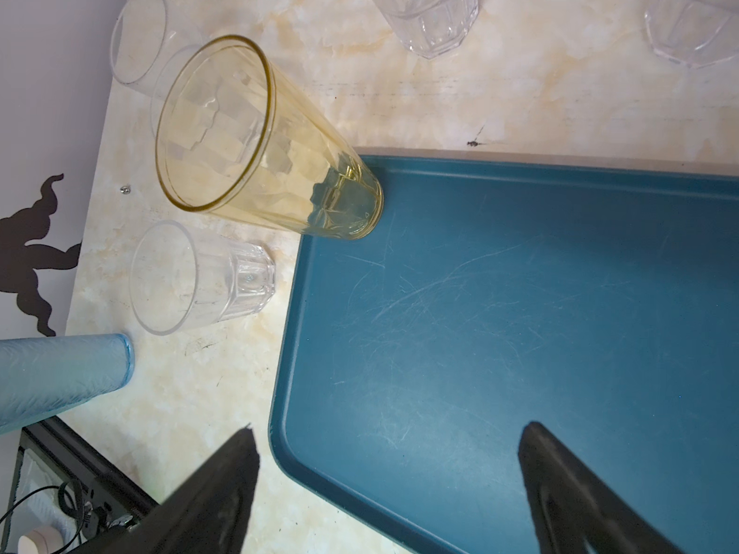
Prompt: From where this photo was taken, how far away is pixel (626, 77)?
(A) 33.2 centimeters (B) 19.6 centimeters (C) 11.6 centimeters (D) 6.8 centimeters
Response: (B)

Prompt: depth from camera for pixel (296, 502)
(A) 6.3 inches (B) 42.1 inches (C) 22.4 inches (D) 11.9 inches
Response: (D)

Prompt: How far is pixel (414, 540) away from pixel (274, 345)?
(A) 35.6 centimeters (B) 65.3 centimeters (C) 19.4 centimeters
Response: (C)

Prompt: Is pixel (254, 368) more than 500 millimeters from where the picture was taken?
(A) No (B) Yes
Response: (A)

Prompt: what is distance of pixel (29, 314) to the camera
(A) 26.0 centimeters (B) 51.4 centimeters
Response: (B)

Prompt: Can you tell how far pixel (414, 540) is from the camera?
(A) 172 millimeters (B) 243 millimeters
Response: (B)

